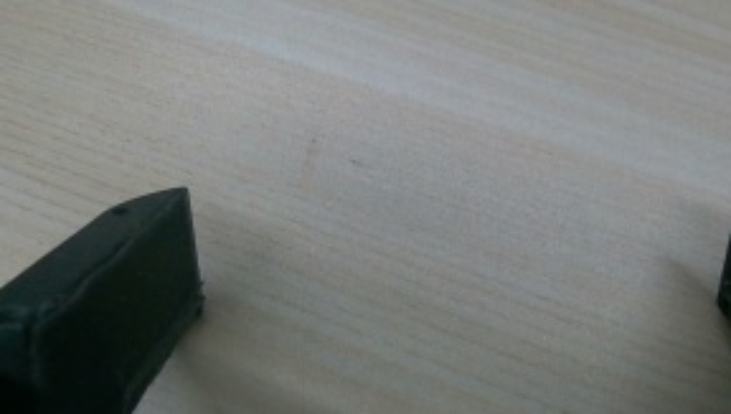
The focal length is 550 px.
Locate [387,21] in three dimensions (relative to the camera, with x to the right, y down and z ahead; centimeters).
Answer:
(0.5, -4.3, 12.5)

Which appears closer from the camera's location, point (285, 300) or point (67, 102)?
point (285, 300)

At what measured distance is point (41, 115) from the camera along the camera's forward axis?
0.396ft

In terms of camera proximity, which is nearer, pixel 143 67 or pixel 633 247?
pixel 633 247

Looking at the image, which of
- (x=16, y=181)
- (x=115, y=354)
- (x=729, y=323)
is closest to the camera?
(x=115, y=354)

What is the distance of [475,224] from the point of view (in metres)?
0.104

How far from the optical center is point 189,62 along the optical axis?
124mm

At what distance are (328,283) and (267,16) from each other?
0.066 metres

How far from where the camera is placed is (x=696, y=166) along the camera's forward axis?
105mm

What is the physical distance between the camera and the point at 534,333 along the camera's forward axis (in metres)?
0.095

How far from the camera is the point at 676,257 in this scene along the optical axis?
0.322ft

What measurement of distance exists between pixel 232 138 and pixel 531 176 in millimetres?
61

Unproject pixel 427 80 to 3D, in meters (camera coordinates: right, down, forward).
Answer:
(0.014, -0.028, 0.118)

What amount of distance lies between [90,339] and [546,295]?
0.233 feet

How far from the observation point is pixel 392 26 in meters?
0.124

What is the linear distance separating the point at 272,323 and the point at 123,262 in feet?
0.122

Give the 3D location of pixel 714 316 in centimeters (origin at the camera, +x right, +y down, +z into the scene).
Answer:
(6.2, 1.9, 9.3)

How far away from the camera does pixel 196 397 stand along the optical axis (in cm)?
9.5

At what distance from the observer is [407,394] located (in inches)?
3.65

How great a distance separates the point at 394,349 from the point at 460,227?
0.083 ft

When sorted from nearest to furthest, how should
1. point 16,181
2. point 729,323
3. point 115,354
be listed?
point 115,354 → point 729,323 → point 16,181

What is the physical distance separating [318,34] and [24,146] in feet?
0.214
